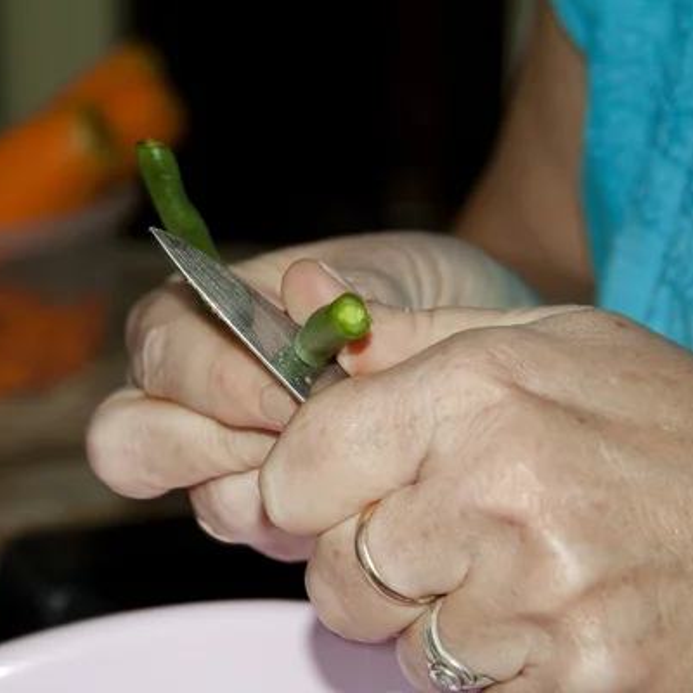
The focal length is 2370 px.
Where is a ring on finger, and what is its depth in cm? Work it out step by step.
Position in the image: (373, 569)
Opposite edges: (357, 518), (402, 605)
Size in the image = sqrt((402 - 357)**2 + (605 - 518)**2) = 98 px
Physical size ~ 2.0 cm
Depth = focal length * physical size / size in the image = 2370 * 2.0 / 98 = 48.4 cm
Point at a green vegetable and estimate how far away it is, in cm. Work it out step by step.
Position in the image: (172, 196)
Opposite edges: (142, 142), (219, 260)
Size in the image = sqrt((219 - 142)**2 + (260 - 142)**2) = 141 px
Physical size ~ 3.2 cm
Depth = focal length * physical size / size in the image = 2370 * 3.2 / 141 = 53.8 cm
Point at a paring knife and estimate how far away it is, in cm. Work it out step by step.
Position in the image: (248, 317)
Opposite edges: (151, 227), (324, 387)
Size in the image = sqrt((324 - 151)**2 + (387 - 227)**2) = 236 px
Physical size ~ 5.0 cm
Depth = focal length * physical size / size in the image = 2370 * 5.0 / 236 = 50.2 cm
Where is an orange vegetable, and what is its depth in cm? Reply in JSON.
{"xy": [21, 175], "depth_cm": 96.4}
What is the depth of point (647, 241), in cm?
63.9
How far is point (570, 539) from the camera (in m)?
0.473
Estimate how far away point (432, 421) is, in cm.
48.4
